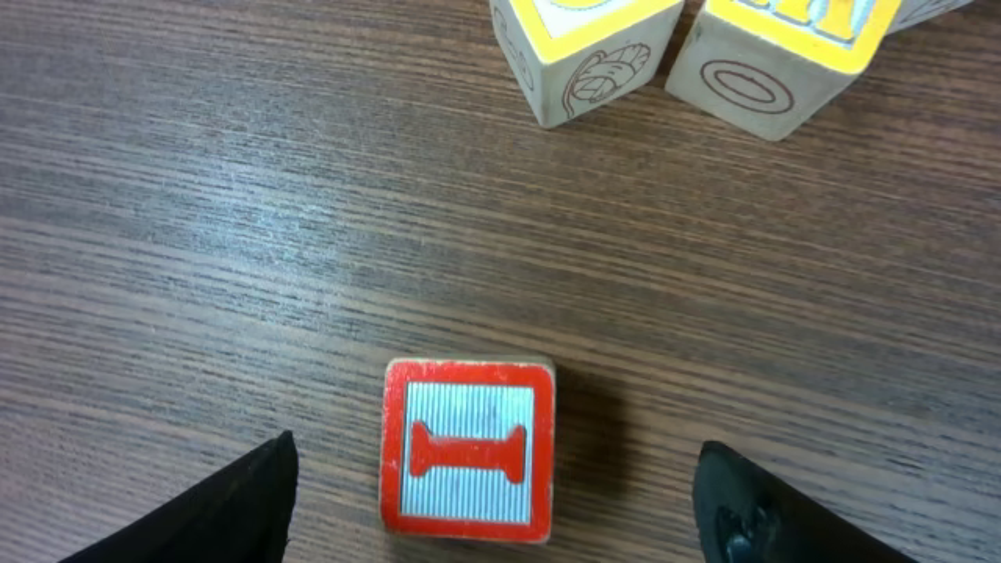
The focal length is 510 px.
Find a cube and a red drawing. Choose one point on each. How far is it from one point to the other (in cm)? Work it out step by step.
Cube: pixel (466, 407), depth ~ 8.7 cm
Red drawing: pixel (739, 83), depth ~ 10.2 cm
Gap in the image plane ~ 8.2 cm
Depth gap = 10.2 - 8.7 = 1.5 cm
Distance = sqrt(gap in the image plane**2 + depth gap**2) = sqrt(8.2**2 + 1.5**2) = 8.3 cm
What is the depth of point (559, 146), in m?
0.121
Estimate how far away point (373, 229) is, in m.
0.124
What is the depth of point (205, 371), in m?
0.124
